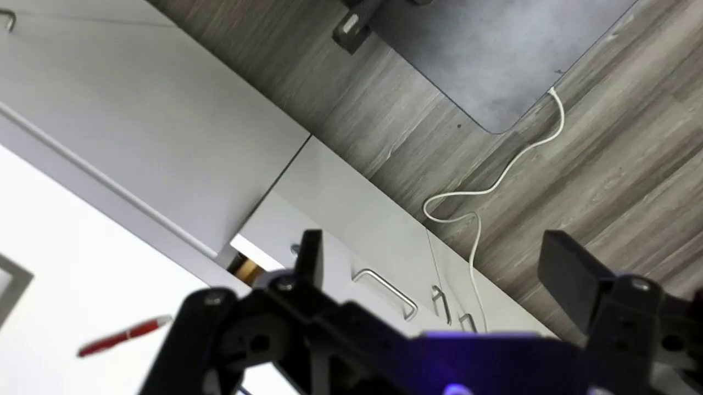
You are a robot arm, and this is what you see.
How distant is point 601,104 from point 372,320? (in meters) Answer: 1.340 meters
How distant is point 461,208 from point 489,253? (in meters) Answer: 0.200 meters
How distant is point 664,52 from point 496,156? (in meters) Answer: 0.524 meters
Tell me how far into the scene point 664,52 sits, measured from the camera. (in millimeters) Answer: 1128 millimeters
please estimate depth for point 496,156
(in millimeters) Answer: 1253 millimeters
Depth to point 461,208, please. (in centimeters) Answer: 132.2 centimeters
